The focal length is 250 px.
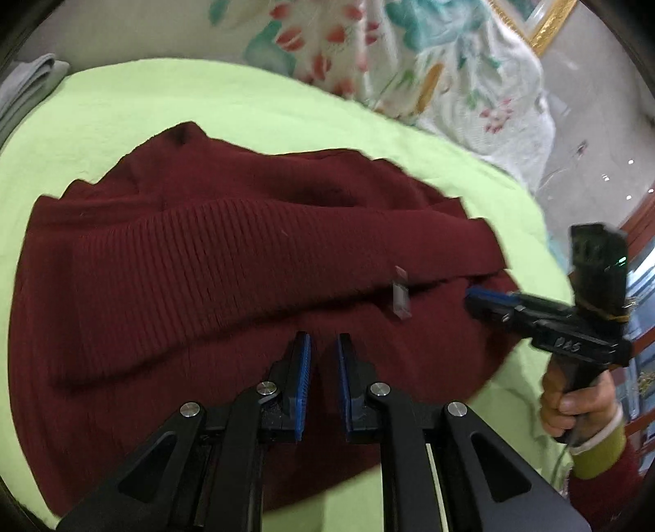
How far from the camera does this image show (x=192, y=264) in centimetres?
10.2

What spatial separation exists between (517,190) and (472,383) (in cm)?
70.3

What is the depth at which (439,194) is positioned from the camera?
0.969ft

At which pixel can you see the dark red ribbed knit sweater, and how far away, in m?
(229, 254), 0.108 m

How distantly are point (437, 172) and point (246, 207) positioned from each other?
13.20 inches

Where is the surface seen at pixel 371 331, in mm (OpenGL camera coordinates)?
(26, -29, -131)

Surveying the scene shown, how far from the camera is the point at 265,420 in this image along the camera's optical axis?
0.065 meters

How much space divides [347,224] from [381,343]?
0.221ft

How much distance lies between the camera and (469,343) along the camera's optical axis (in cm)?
15.7

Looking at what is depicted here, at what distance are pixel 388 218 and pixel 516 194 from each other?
2.154 feet

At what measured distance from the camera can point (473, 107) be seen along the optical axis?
40.1cm

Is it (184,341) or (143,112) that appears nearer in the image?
(184,341)

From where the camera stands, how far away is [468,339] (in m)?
0.157

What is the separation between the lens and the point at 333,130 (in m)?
0.282

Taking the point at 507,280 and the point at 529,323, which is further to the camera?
the point at 507,280

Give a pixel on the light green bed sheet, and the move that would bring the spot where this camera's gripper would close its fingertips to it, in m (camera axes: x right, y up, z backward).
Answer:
(254, 102), offset (-0.081, 0.241, -0.113)

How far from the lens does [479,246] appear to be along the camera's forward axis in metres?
0.208

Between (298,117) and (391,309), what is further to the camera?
(298,117)

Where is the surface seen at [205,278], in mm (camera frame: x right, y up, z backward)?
(-52, -1, -104)
